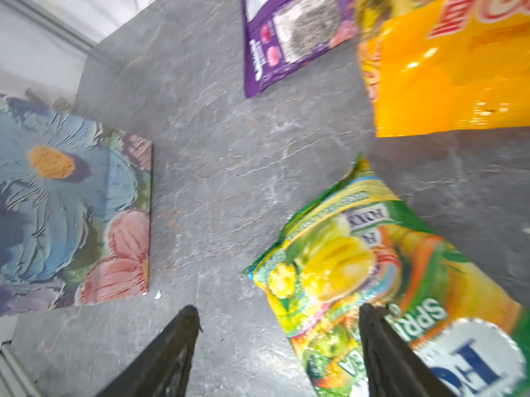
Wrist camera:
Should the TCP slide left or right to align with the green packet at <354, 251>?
right
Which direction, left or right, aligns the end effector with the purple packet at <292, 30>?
right
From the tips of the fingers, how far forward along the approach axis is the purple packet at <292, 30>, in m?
0.202
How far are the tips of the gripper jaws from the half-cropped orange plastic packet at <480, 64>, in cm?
16.4
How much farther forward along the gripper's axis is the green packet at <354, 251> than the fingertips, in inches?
2.0
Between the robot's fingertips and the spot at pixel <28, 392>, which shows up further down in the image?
the spot at pixel <28, 392>
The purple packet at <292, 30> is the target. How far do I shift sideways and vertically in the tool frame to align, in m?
0.020 right, then 0.120 up
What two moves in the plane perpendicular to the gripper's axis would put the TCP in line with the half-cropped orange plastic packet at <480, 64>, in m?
0.114 right, then 0.090 up
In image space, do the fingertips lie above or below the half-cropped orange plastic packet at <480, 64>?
below
